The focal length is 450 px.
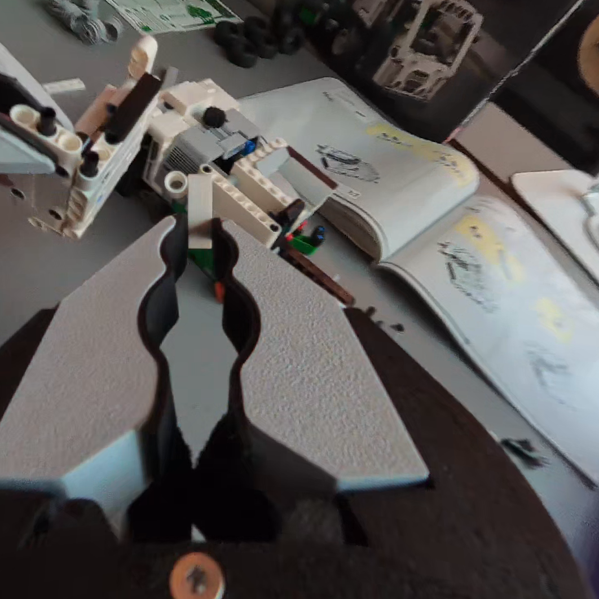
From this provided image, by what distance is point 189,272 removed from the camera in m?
0.271

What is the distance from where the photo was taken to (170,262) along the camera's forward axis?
0.364ft

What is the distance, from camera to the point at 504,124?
2.049 ft

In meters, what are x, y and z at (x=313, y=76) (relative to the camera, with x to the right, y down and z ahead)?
(0.009, -0.238, 0.479)

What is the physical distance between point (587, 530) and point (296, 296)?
0.299 metres

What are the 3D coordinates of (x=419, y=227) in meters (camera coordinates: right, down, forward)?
(0.087, -0.060, 0.382)

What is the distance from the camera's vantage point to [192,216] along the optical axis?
139 mm

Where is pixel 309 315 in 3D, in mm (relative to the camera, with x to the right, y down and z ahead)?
(1, 3, 97)

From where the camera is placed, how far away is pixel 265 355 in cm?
8.6

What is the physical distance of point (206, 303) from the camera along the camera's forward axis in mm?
264

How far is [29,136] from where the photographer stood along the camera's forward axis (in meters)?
0.122

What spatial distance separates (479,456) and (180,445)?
16.8cm

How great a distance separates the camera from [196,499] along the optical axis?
20.7 cm

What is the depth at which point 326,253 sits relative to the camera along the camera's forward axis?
338mm
